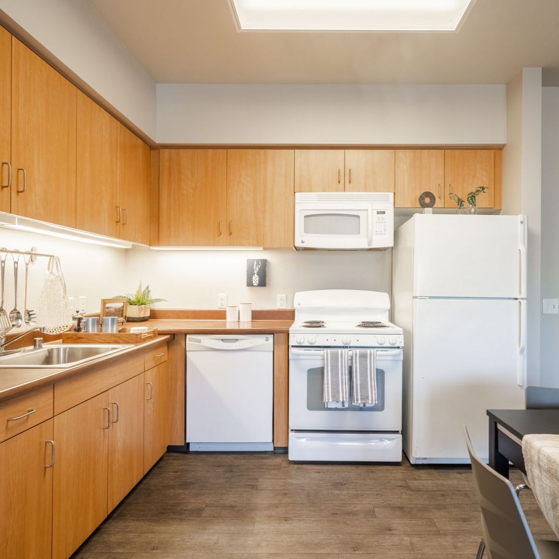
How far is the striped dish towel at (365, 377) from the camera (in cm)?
263.9
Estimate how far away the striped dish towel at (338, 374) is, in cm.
264.6
